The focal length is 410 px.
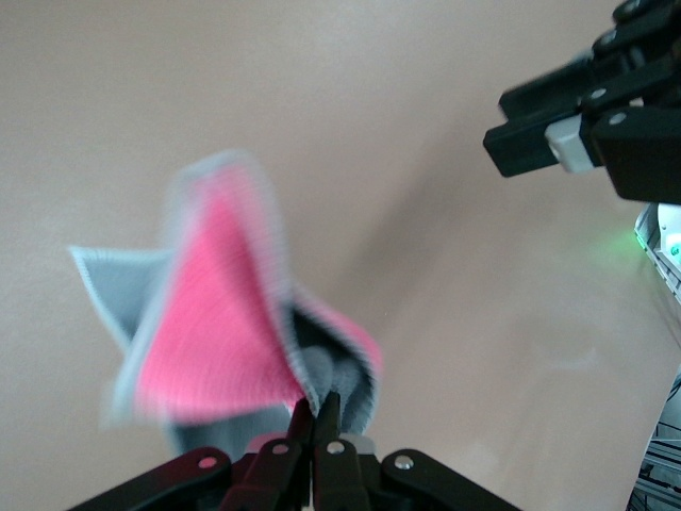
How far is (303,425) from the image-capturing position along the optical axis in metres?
0.13

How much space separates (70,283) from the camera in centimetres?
37.3

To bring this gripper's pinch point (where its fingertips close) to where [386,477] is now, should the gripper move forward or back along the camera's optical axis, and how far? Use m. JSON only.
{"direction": "back", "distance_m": 0.059}

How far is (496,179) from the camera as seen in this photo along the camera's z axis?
2.002 ft

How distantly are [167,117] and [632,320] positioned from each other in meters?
0.80

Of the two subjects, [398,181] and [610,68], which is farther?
[398,181]

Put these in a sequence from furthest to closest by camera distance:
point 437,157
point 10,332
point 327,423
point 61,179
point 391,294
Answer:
1. point 437,157
2. point 391,294
3. point 61,179
4. point 10,332
5. point 327,423

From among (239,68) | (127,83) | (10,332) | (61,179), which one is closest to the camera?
(10,332)

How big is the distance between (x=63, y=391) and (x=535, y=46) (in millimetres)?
797

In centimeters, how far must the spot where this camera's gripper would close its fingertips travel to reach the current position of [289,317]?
4.1

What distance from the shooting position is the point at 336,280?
487mm

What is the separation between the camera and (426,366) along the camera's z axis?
20.85 inches

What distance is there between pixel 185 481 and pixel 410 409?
0.45 metres

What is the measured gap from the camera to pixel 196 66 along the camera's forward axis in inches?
17.22

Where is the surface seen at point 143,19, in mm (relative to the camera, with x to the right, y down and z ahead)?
(-206, -246, 419)

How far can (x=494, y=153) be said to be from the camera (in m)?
0.21

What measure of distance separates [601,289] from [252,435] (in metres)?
0.65

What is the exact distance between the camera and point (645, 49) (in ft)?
0.62

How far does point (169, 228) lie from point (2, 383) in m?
0.19

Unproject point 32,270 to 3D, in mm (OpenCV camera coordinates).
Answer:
(-275, 10, 361)

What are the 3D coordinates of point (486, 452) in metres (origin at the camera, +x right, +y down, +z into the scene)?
(0.196, 0.264, 0.560)

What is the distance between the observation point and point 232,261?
0.598 ft

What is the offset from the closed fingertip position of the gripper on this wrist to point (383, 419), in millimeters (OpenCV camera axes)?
(58, 131, 332)

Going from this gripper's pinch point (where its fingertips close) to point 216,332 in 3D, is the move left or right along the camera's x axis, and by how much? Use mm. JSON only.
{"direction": "left", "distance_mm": 44}

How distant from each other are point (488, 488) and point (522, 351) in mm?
193

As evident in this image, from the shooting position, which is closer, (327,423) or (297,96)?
(327,423)

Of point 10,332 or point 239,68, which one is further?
point 239,68
